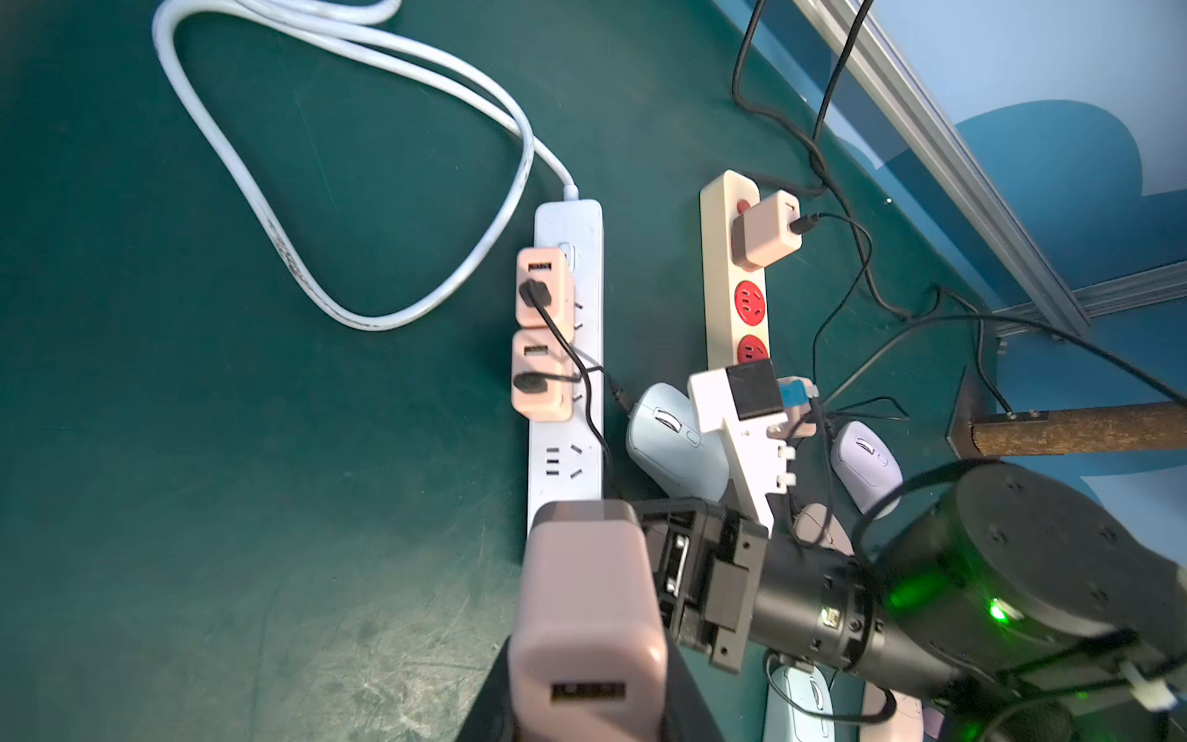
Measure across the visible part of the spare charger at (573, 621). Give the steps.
Actual size: about 2.5 cm
Edges: (515, 621), (661, 621)
Size in pixels = 661 - 515 = 146 px
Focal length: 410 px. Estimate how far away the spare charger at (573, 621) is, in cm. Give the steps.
Depth = focal length * actual size / size in pixels = 410 * 2.5 / 146 = 7.0 cm
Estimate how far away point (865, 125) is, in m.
0.496
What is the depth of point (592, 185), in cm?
31.5
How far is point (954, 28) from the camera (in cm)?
40.8
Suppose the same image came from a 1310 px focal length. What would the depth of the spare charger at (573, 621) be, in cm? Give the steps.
Depth = focal length * actual size / size in pixels = 1310 * 2.5 / 146 = 22.4 cm
